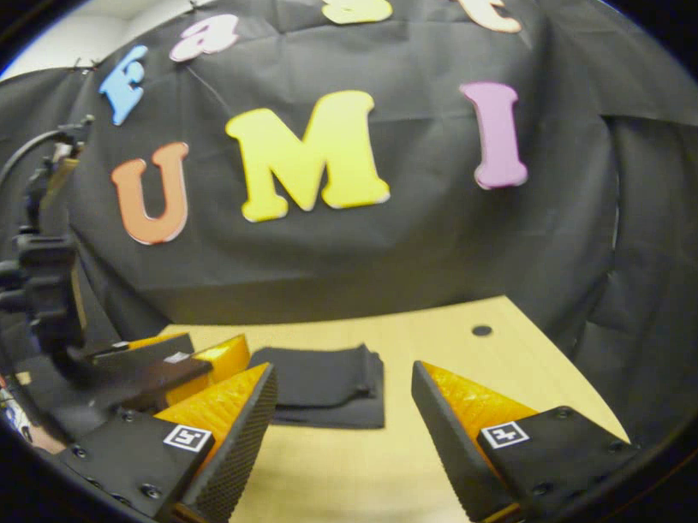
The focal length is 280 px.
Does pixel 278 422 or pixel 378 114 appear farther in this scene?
pixel 378 114

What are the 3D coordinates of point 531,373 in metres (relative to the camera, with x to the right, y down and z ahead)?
(0.367, 0.256, 0.420)

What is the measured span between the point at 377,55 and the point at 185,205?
0.71m

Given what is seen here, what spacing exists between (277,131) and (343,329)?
61.8cm

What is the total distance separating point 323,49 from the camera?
0.52 metres

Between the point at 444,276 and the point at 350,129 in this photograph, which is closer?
the point at 350,129

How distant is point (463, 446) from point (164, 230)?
35.14 inches

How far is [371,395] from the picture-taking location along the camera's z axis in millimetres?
449

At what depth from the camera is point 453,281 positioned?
2.383ft

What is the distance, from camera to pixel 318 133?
0.59m

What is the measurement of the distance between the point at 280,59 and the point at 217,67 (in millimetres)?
197

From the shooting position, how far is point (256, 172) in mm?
637

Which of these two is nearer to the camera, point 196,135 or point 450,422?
point 450,422

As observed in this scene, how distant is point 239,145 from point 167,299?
62.3 centimetres

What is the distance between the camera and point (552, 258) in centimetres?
65.4

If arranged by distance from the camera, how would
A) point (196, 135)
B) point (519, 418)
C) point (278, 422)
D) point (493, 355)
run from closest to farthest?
1. point (519, 418)
2. point (278, 422)
3. point (493, 355)
4. point (196, 135)

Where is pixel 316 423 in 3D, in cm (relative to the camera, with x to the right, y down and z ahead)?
(-5.5, 32.5, 40.6)

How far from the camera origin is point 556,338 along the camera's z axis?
752mm

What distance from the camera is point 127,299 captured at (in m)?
0.79

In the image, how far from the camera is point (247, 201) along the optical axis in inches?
26.20

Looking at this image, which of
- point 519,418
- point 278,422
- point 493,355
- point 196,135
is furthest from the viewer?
point 196,135

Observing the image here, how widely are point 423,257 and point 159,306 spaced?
902mm

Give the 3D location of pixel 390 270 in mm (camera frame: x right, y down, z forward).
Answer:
(111, 28, 718)
